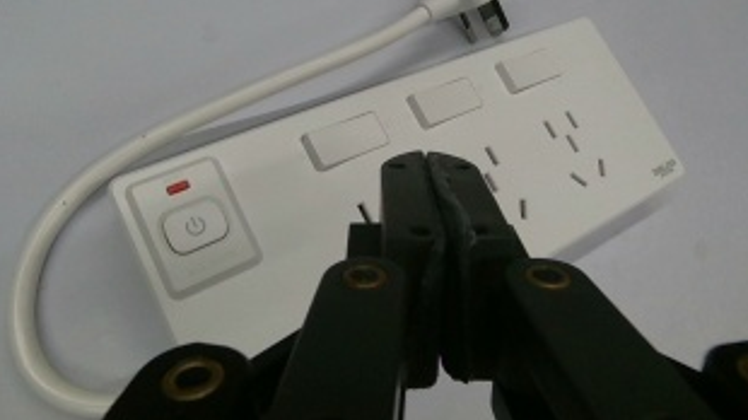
I'd like to know the width of the main power button at <194, 223>.

1.3 centimetres.

Figure out the length of the main power button at <194, 223>.

1.8 centimetres.

From this vantage point, how far off is the main power button at <194, 223>?

16.0 centimetres.

